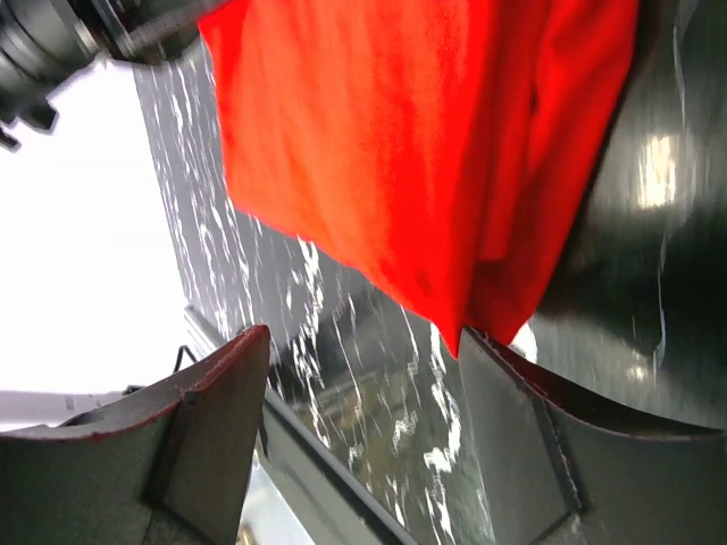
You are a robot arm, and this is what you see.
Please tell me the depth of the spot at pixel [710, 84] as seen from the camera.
About 101 millimeters

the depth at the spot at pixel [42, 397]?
About 457 millimeters

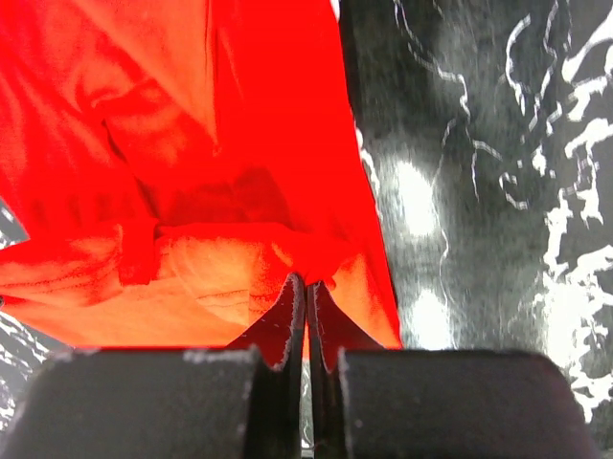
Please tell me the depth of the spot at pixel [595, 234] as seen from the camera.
About 205 millimeters

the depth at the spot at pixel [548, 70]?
About 168 millimeters

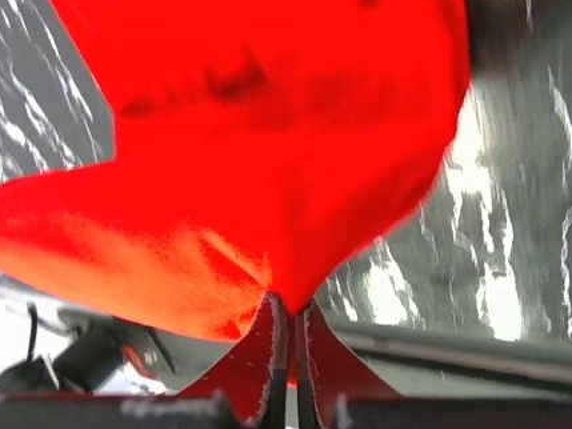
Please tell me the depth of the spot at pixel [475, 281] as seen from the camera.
About 285 millimeters

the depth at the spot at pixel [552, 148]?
About 223 millimeters

